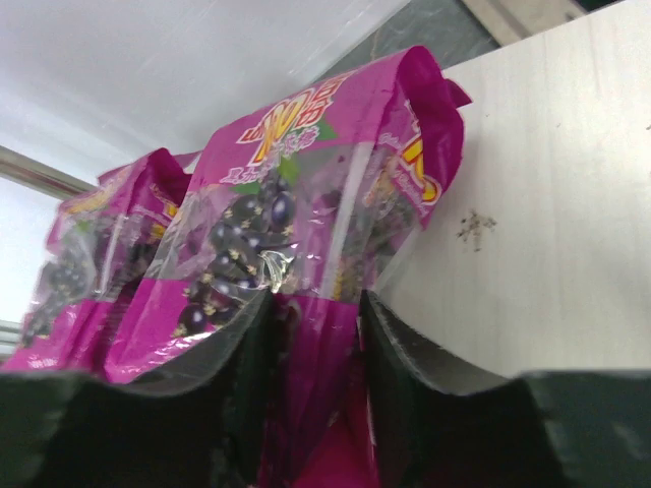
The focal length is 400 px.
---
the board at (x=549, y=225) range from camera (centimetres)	14.6
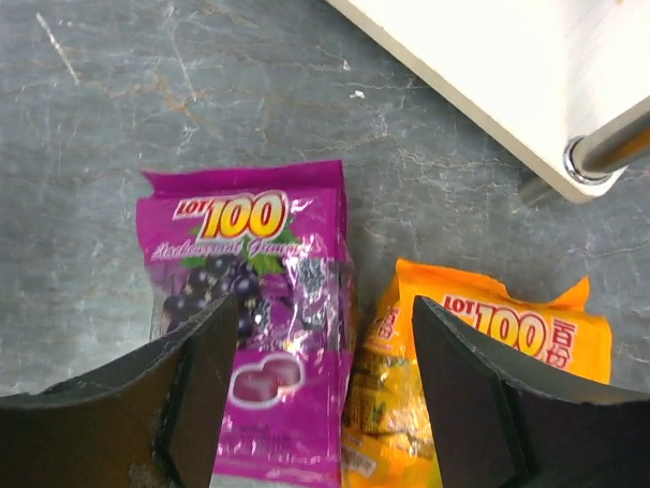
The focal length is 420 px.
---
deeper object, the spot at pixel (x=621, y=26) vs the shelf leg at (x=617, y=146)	spot at pixel (x=621, y=26)
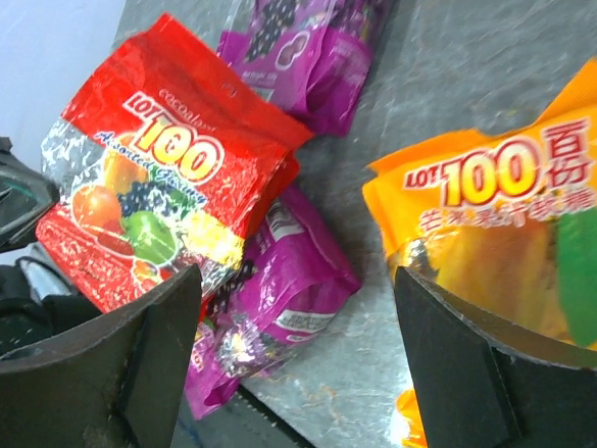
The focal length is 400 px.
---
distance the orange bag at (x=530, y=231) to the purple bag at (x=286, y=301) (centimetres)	13.5
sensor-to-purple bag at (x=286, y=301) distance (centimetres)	23.9
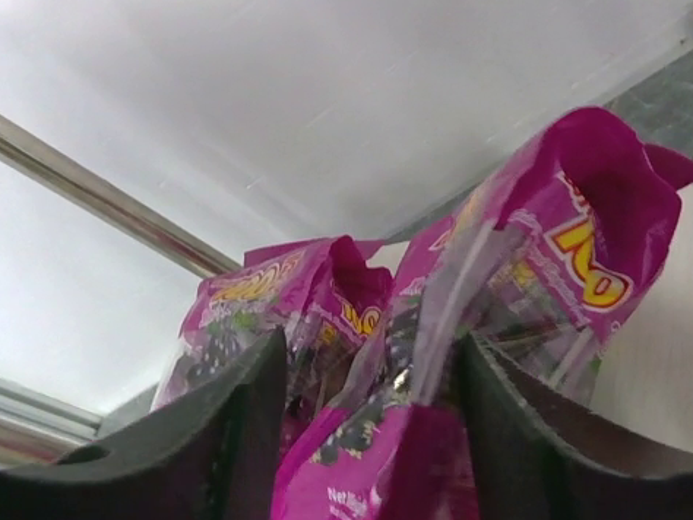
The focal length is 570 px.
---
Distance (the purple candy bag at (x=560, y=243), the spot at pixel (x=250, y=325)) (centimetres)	17.5
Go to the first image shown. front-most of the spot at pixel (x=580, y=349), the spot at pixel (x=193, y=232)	spot at pixel (x=580, y=349)
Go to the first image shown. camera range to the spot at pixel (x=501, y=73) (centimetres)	18.3
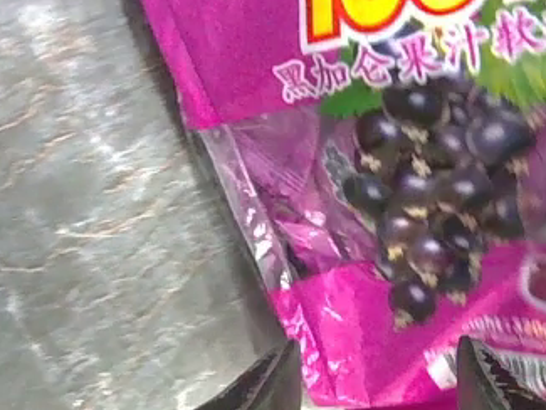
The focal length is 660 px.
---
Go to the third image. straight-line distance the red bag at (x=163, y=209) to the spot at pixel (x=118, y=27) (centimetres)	53.6
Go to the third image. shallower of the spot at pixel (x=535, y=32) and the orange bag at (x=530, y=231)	orange bag at (x=530, y=231)
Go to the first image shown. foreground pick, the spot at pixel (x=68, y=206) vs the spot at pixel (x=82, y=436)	spot at pixel (x=82, y=436)
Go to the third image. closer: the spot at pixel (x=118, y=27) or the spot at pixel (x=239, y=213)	spot at pixel (x=239, y=213)
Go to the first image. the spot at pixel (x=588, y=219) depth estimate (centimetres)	13.9
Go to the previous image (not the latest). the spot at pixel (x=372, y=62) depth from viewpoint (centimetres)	40.6
